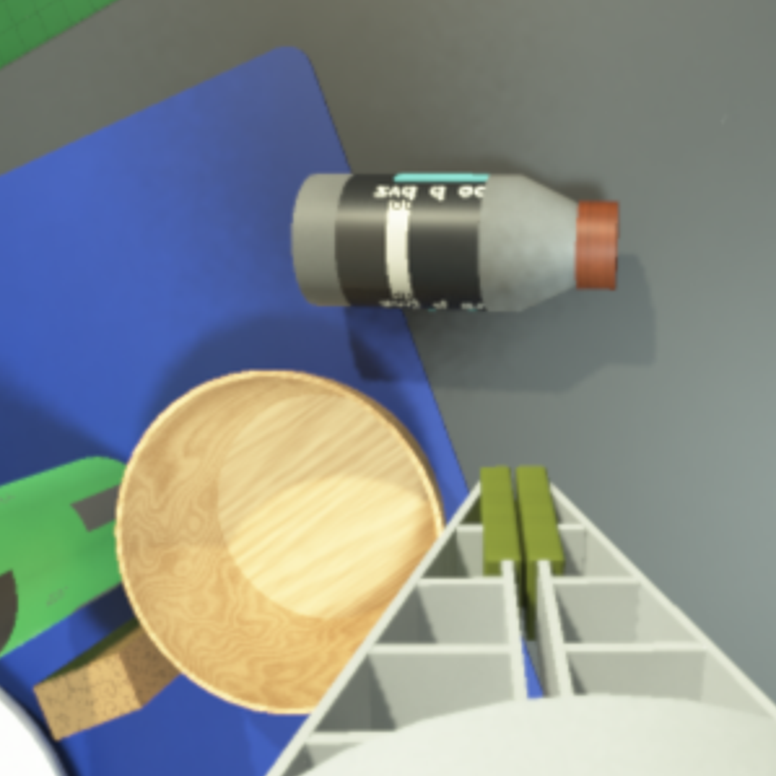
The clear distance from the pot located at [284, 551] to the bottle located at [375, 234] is 1.0 inches.
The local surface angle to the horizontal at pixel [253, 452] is 0°.
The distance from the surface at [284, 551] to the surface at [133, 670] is 2.7 inches.
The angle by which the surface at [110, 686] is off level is 1°.
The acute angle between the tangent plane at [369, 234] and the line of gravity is 86°.
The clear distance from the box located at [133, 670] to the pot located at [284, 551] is 0.2 inches.
